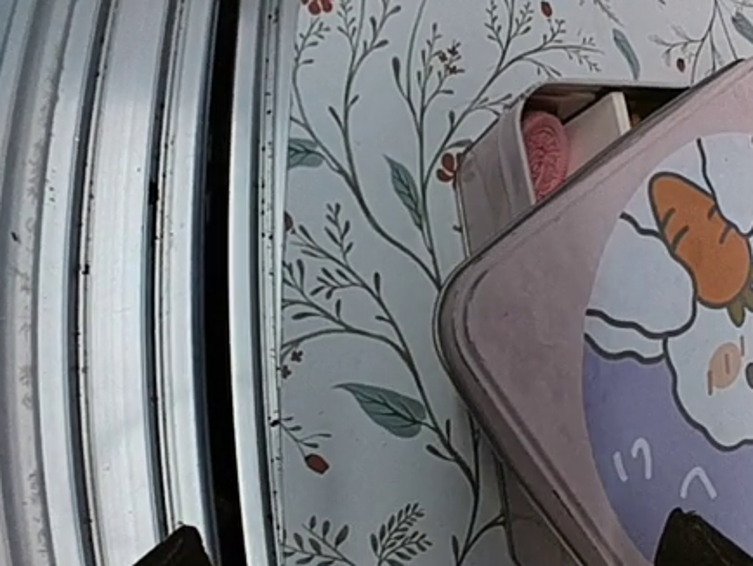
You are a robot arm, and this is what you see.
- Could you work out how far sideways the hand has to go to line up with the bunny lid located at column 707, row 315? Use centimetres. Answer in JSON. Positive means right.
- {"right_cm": 8.5}
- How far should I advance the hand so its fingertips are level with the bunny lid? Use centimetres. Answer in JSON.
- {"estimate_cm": 8.4}
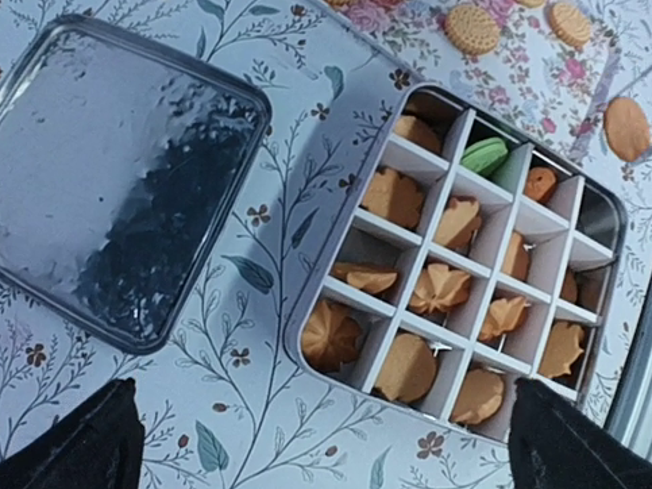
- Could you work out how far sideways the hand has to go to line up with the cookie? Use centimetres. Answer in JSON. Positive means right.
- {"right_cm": 28.3}
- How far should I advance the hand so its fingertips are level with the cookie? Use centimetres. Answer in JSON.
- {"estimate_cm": 29.1}
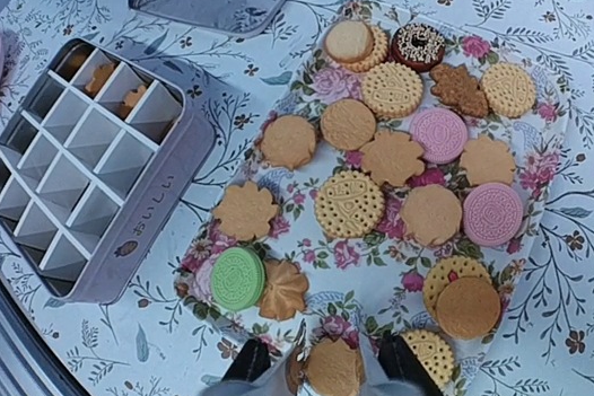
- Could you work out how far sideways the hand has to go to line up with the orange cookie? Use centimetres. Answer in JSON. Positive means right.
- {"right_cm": 0.8}
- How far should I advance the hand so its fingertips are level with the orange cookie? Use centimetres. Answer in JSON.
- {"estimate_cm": 8.1}
